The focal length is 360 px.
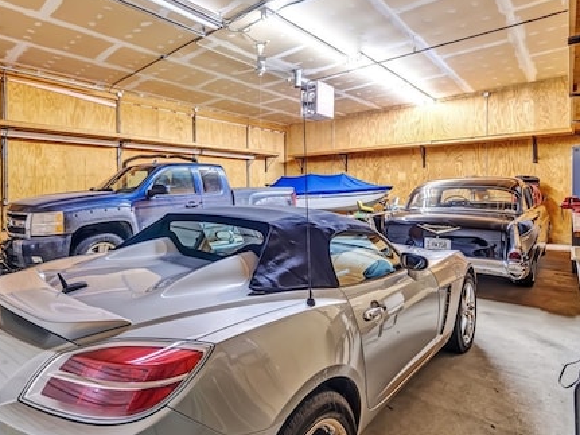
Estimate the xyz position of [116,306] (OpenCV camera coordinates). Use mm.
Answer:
(-658, 333, 1303)

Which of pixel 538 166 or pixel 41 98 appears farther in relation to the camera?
pixel 538 166

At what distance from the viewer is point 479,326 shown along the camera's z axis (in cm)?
401

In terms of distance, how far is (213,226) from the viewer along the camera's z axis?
241 cm

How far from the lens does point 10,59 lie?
18.3ft

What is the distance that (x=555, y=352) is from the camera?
3.48 m

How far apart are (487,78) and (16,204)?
9340 mm

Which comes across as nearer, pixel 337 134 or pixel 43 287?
pixel 43 287

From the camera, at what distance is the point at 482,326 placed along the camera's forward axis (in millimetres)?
4008

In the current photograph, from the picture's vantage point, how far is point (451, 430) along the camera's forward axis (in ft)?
7.54

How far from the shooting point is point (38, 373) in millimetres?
1005

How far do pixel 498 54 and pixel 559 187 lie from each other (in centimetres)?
417

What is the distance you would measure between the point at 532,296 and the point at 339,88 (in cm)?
565

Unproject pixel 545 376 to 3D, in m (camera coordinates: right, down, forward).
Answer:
(1.82, 1.14, 3.03)

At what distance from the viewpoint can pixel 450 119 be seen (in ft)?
33.0

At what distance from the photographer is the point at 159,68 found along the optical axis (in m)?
6.52

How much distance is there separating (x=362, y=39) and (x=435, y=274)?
14.7 ft

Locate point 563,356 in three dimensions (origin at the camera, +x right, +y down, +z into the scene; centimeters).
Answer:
(218, 111, 340)

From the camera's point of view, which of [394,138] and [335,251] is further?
[394,138]

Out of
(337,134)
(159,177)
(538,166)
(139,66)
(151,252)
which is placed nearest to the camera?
(151,252)

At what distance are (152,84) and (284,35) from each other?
11.6ft

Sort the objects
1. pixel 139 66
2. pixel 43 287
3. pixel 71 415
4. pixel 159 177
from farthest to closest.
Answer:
pixel 139 66 → pixel 159 177 → pixel 43 287 → pixel 71 415

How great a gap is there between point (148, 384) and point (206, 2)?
15.2 ft
